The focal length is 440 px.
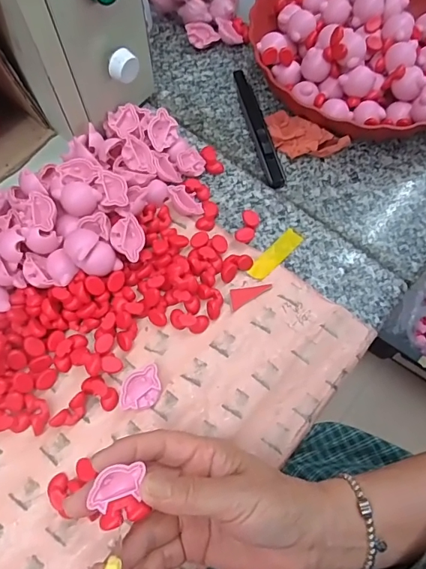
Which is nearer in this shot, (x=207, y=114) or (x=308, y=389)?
(x=308, y=389)

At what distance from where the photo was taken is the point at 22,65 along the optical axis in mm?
357

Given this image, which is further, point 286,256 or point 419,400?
point 419,400

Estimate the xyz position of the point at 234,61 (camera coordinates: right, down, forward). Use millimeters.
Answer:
(24, -253, 501)

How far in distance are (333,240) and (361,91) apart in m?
0.160

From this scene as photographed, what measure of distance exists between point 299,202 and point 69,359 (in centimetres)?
25.3

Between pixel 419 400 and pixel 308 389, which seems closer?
pixel 308 389

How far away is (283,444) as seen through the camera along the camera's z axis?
13.24 inches

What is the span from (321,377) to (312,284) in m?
0.081

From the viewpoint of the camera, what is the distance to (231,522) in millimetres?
263

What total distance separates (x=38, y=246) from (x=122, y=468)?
0.184m

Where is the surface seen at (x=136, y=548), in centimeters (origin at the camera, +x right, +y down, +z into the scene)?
(-4.6, 15.9, 26.6)

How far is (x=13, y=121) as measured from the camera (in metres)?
0.424

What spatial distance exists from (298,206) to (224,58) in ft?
0.688

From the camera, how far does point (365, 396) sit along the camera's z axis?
1.036m

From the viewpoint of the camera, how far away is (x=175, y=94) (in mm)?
482

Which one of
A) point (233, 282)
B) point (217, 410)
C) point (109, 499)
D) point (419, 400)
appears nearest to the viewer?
point (109, 499)

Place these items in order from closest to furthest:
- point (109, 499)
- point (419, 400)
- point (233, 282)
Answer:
point (109, 499) < point (233, 282) < point (419, 400)

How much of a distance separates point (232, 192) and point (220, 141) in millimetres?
70

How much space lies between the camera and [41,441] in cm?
33.2

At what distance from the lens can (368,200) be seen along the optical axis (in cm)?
42.8

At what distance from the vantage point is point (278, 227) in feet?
1.339

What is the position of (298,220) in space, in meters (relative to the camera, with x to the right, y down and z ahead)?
(0.079, -0.060, 0.412)
